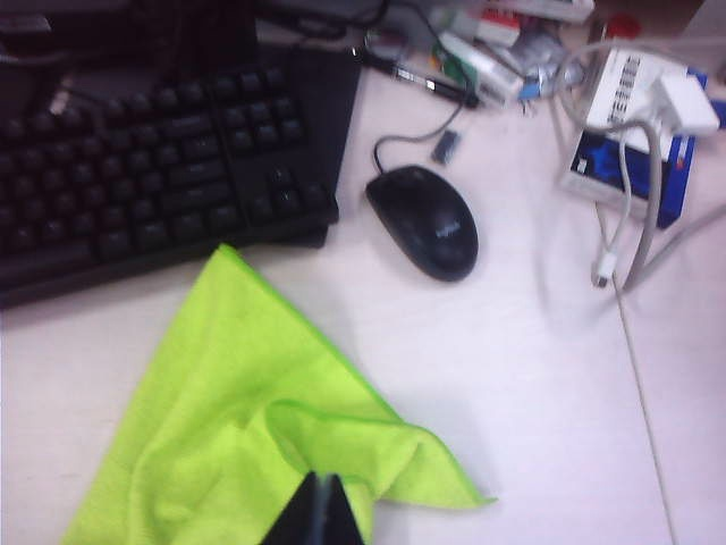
Q: Is it true or false that the rag lies on the side of the mouse opposite the left?
A: false
Q: Does hugging the left side of the frame give more or less clearance from the black keyboard located at (148, 160) than hugging the right side?
A: less
Q: Were the photo printed and hung upside down on a wall, which of the mouse or the rag would be seen nearer the floor?
A: the mouse
Q: If the rag tows the mouse behind it, which way is the pair heading in the image, right or left?
A: left
